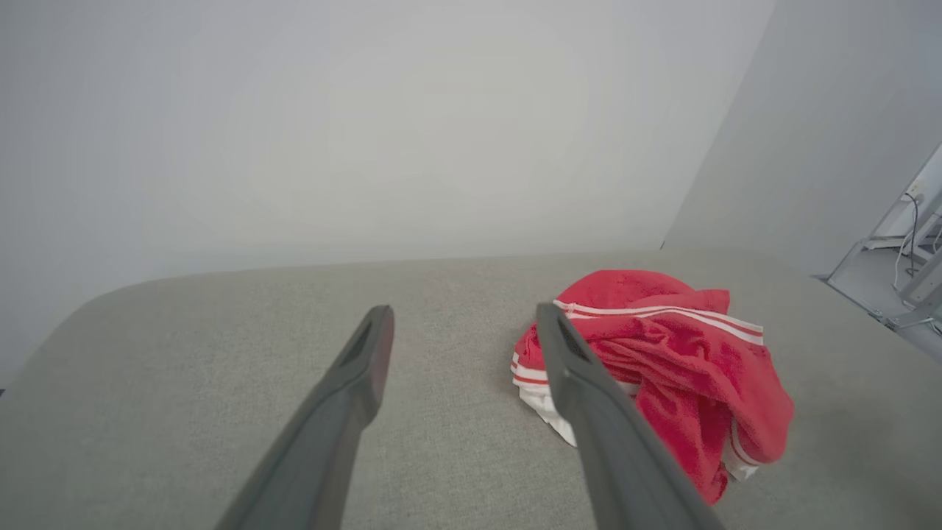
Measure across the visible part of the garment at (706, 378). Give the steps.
Real size ≈ 19.8 cm
Opposite edges: (624, 271), (770, 462)
Size in the image = √((770 - 624)² + (462 - 271)²) = 240 px
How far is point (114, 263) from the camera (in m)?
0.53
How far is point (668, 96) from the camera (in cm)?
63.6
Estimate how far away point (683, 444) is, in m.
0.25
